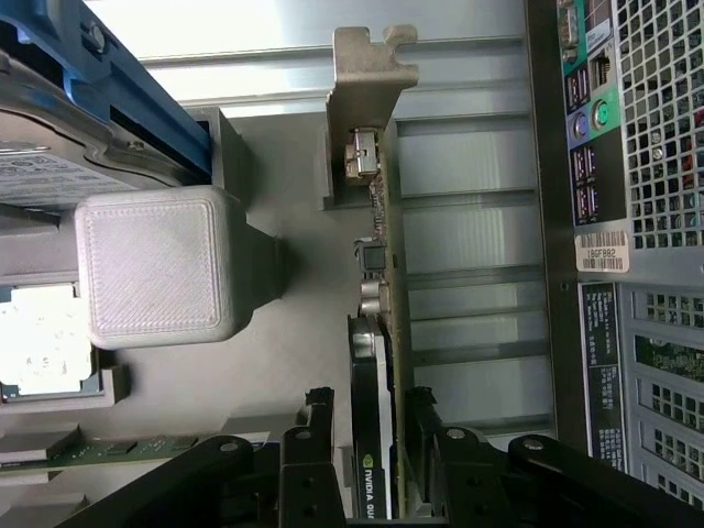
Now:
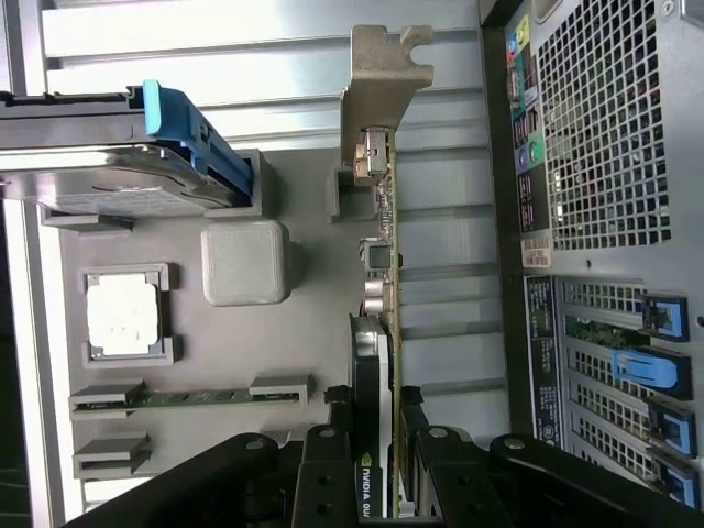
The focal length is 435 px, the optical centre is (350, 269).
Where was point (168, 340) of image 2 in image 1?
[108, 372]
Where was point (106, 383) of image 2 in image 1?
[27, 431]
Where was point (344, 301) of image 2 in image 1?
[342, 318]
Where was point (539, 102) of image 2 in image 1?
[614, 42]
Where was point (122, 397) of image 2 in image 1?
[42, 454]
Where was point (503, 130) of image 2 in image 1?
[550, 91]
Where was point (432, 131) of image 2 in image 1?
[455, 94]
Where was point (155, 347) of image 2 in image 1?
[89, 382]
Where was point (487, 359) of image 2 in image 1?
[527, 390]
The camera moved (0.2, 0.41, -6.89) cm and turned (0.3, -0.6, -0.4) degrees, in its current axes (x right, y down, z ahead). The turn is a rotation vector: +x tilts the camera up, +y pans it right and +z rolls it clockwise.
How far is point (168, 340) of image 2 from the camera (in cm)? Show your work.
Match in image 1: (108, 372)
Lens distortion: small
With the camera's turn undone = (108, 372) rotated by (-0.3, 0.6, 0.4) degrees = (113, 372)
Disparity in x = 113 - 168 = -55 px
Pixels from centre = 113 - 350 = -237 px
Depth = (focal length * move right - pixels from centre * move ahead) / disparity = (435 * 0.2 - (-237) * (-6.89)) / (-55) = (87 - 1632.93) / (-55) = -1545.93 / (-55) = 28.1 cm
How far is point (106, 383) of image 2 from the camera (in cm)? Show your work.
Match in image 1: (27, 431)
Lens distortion: small
With the camera's turn undone = (27, 431) rotated by (-0.3, 0.6, 0.4) degrees = (32, 430)
Disparity in x = 32 - 106 = -74 px
Pixels from centre = 32 - 350 = -318 px
Depth = (focal length * move right - pixels from centre * move ahead) / disparity = (435 * 0.2 - (-318) * (-6.89)) / (-74) = (87 - 2191.02) / (-74) = -2104.02 / (-74) = 28.4 cm
